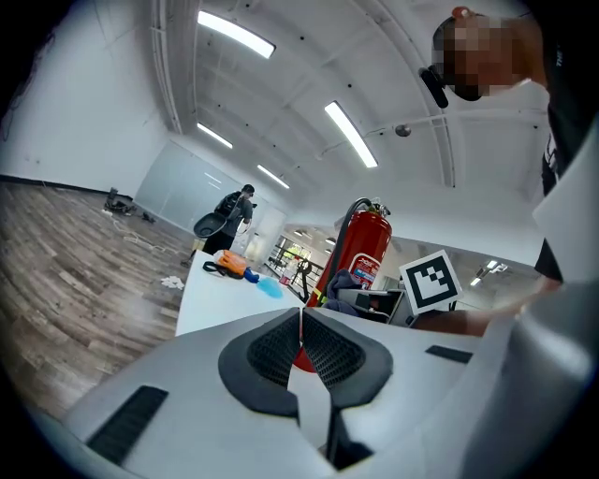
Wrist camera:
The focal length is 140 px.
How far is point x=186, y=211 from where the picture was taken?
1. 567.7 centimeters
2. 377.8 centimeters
2. 377.8 centimeters
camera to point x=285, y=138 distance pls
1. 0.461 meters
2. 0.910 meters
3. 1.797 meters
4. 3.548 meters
4. 3.548 meters
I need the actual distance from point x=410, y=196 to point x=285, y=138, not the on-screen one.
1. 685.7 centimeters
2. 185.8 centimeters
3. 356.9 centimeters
3. 356.9 centimeters
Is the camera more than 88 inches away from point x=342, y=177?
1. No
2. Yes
2. Yes
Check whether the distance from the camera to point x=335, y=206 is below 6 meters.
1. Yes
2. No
1. Yes
